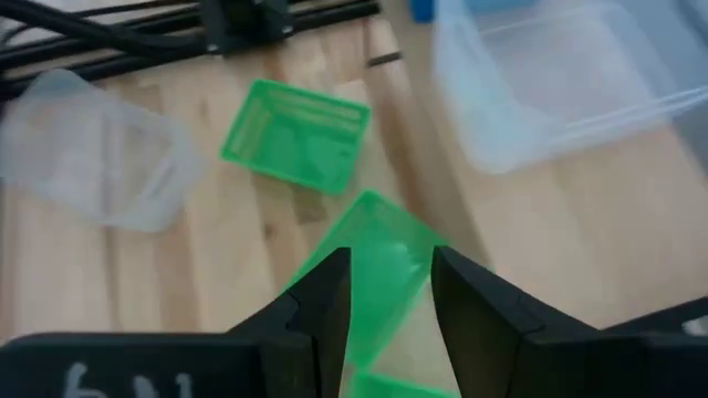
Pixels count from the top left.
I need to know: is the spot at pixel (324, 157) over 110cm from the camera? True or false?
false
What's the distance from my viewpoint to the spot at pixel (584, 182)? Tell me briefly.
Close to 29.7cm.
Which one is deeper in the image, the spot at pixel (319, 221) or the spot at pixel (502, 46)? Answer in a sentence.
It would be the spot at pixel (319, 221).
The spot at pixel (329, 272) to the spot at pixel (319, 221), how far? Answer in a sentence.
They're about 36.5cm apart.
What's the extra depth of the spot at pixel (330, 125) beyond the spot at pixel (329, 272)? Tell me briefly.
39.1cm, approximately.
